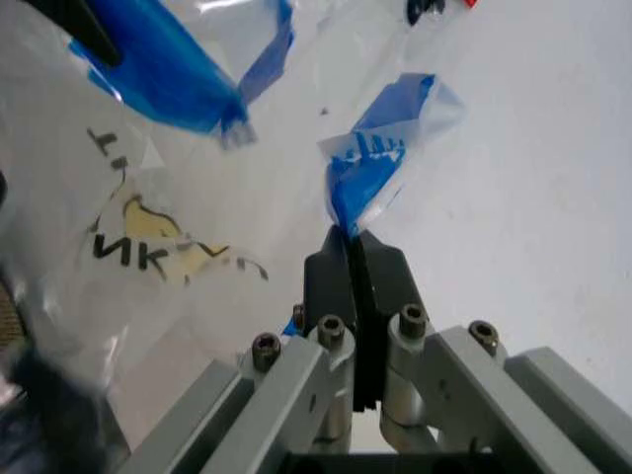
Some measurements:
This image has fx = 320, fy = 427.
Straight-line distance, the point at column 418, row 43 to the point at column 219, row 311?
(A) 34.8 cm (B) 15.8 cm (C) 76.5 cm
A
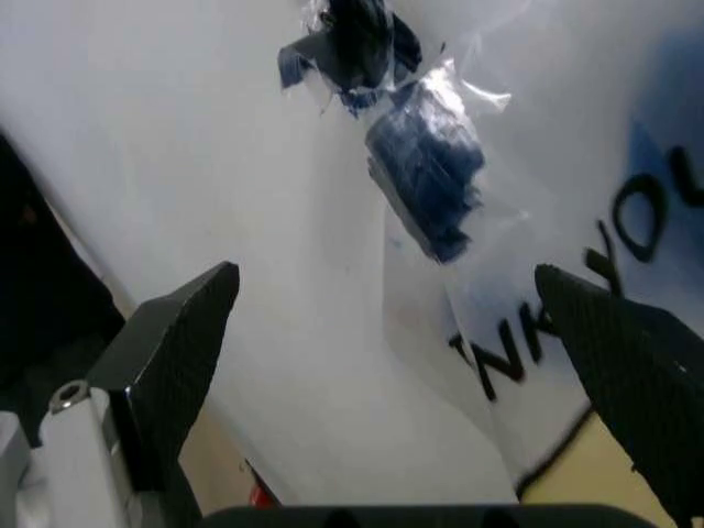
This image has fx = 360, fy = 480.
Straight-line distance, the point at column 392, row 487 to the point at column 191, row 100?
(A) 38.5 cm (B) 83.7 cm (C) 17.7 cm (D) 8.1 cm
A
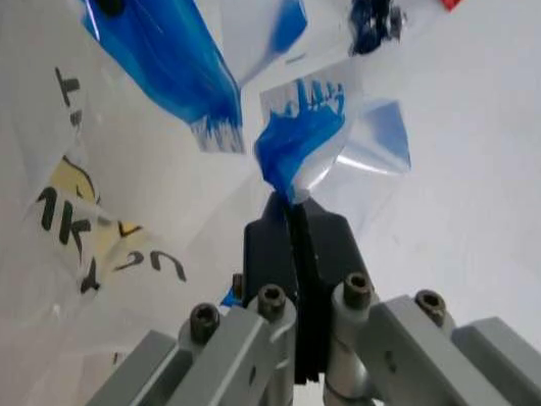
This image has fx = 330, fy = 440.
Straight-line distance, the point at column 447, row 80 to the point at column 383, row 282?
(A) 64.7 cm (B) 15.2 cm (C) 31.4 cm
B
